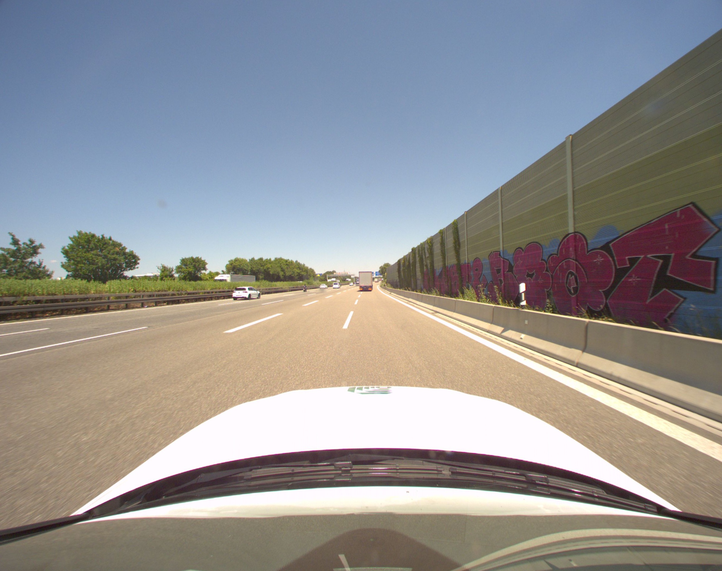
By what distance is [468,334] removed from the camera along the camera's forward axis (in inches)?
321

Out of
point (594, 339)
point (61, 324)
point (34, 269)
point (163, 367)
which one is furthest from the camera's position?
point (34, 269)

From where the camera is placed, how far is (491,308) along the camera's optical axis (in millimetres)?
8552

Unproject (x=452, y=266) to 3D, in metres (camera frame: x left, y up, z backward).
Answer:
(-5.85, 1.17, -18.36)

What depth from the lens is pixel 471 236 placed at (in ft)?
48.7

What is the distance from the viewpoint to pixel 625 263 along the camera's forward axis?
20.2 feet

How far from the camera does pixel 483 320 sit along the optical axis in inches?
355

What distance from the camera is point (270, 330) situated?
9.60 meters

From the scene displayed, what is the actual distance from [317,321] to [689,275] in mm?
10606

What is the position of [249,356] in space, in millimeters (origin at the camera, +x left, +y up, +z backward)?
(2579, -1584, -5981)

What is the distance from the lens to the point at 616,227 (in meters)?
6.34

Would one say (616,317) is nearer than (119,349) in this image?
Yes

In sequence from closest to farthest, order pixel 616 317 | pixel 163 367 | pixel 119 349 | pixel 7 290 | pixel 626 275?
pixel 163 367 < pixel 616 317 < pixel 626 275 < pixel 119 349 < pixel 7 290

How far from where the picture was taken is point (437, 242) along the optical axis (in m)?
21.8

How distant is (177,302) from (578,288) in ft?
96.3

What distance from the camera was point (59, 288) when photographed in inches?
591

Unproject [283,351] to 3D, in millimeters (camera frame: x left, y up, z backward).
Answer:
(1916, -1556, -6308)

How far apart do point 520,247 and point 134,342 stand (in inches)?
516

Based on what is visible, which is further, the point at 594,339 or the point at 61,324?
the point at 61,324

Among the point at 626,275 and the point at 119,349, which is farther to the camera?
the point at 119,349

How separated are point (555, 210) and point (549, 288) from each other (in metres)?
2.39

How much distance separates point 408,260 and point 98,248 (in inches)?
1803

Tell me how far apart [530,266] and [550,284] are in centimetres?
119
